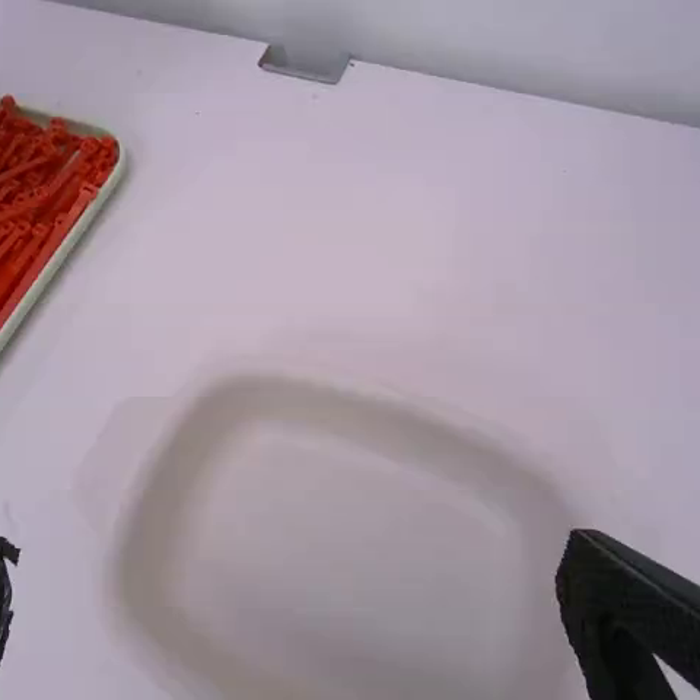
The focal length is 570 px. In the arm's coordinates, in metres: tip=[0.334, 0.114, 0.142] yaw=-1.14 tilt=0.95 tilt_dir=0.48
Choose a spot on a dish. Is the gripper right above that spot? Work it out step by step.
Dish: pixel (341, 540)
Spot straight below the gripper: (319, 627)
Offset right in the picture ≈ 0.013 m
Offset up in the picture ≈ 0.037 m
Picture right, in the arm's axes = (cos(yaw), sin(yaw)) = (cos(-1.14), sin(-1.14)) = (0.418, -0.909)
Picture up, in the arm's axes = (-sin(yaw), cos(yaw)) = (0.909, 0.418)
Move = offset right · picture right + offset up · picture up = 0.013 · (0.418, -0.909) + 0.037 · (0.909, 0.418) = (0.039, 0.004) m
New position = tip + move = (0.334, 0.114) + (0.039, 0.004) = (0.373, 0.118) m
Length of the move = √(0.039² + 0.004²) = 0.039 m
Lined up (within 0.02 m)? 0.039 ≥ 0.02, so no
